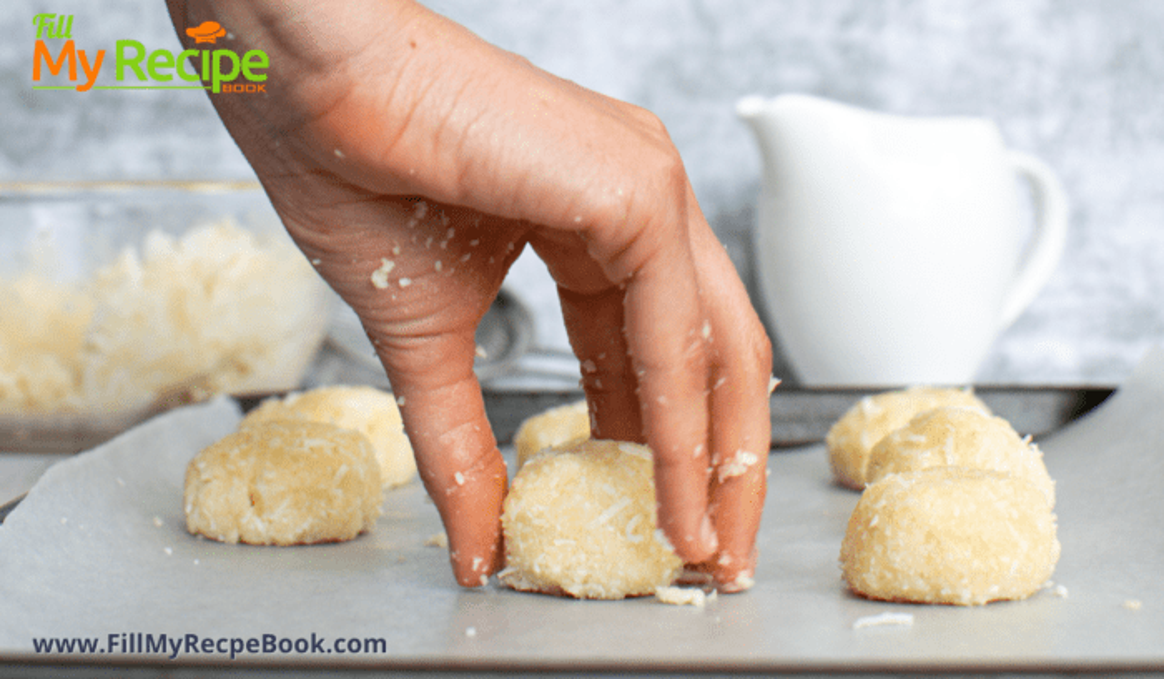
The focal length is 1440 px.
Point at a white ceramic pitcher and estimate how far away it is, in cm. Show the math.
Pixel: (893, 238)
Opposite edges: (764, 185), (1033, 298)
Span in the image = sqrt((1033 - 764)^2 + (298 - 185)^2) = 292 px
Actual span: about 10.2 cm
Depth = focal length * actual span / span in the image = 1440 * 10.2 / 292 = 50.3 cm
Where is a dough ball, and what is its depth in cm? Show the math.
Pixel: (950, 538)
Opposite edges: (842, 543), (1055, 535)
Span in the image = sqrt((1055 - 842)^2 + (543 - 535)^2) = 213 px
Actual span: about 4.9 cm
Depth = focal length * actual span / span in the image = 1440 * 4.9 / 213 = 33.1 cm
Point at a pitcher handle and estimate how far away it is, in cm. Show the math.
Pixel: (1041, 235)
Opposite edges: (1013, 322), (1046, 165)
Span in the image = sqrt((1046 - 1013)^2 + (322 - 165)^2) = 160 px
Actual span: about 5.8 cm
Depth = focal length * actual span / span in the image = 1440 * 5.8 / 160 = 52.2 cm
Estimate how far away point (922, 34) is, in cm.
56.0
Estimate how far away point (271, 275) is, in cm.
46.4
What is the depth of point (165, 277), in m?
0.446
